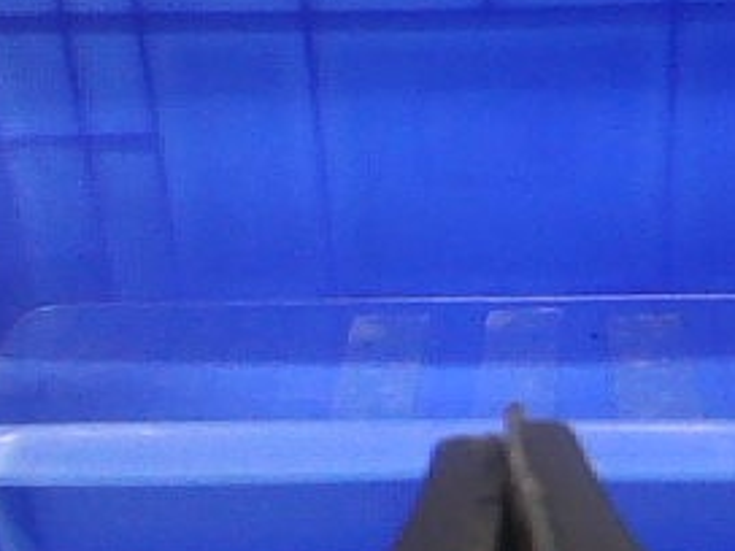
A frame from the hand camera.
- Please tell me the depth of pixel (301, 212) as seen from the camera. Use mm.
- 544 millimeters.
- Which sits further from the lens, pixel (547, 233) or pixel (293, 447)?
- Pixel (547, 233).
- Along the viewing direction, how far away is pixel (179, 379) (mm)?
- 527 millimeters.
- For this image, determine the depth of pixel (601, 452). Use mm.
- 209 millimeters.
